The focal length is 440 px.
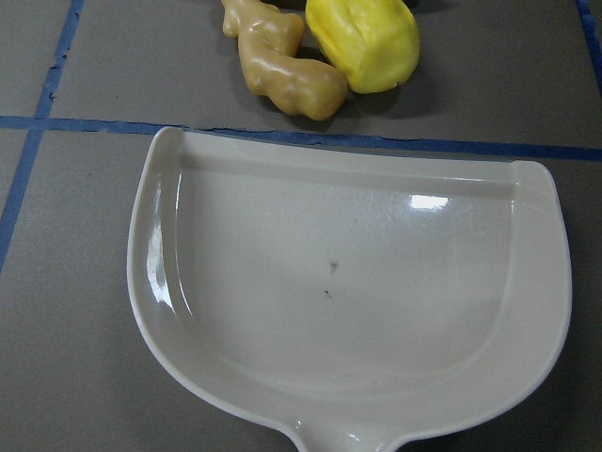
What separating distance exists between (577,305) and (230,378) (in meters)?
0.203

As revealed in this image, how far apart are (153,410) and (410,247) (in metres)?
0.170

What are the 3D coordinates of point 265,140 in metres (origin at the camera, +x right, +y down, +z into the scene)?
(-0.024, -0.059, 0.294)

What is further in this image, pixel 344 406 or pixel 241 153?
pixel 241 153

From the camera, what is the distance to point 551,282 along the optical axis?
247 mm

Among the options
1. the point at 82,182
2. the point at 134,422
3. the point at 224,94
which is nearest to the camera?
the point at 134,422

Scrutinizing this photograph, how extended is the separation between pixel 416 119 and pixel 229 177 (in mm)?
135

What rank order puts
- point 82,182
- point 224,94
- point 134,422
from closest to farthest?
point 134,422, point 82,182, point 224,94

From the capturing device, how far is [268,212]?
27.3 centimetres

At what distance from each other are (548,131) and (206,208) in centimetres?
23.7

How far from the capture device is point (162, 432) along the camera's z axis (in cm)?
22.6

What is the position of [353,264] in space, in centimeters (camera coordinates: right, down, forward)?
(3.1, 2.1, 26.0)

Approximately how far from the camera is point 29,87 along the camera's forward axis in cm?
30.3

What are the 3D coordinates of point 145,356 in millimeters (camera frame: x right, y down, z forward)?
(-85, 70, 239)

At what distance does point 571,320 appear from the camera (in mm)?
252

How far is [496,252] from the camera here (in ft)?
0.874

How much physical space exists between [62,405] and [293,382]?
0.122 m

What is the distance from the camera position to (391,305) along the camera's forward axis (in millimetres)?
251

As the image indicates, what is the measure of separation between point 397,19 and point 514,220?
0.145 meters

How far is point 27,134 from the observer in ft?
0.948

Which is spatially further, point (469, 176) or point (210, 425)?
point (469, 176)

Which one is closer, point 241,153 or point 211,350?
point 211,350

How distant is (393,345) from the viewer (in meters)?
0.243
